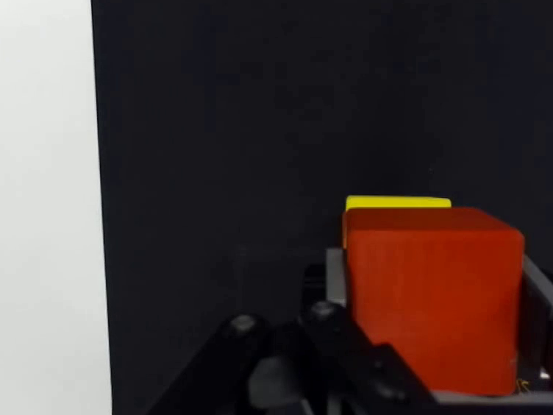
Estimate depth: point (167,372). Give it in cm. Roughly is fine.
About 39 cm.
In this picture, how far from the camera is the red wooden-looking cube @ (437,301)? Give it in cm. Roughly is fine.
About 15 cm.
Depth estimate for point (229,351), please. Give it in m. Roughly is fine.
About 0.12 m.
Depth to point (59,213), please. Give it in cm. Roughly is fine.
About 39 cm.
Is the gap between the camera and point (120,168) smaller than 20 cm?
No.
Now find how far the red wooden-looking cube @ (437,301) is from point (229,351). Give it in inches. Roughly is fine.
About 3 in.
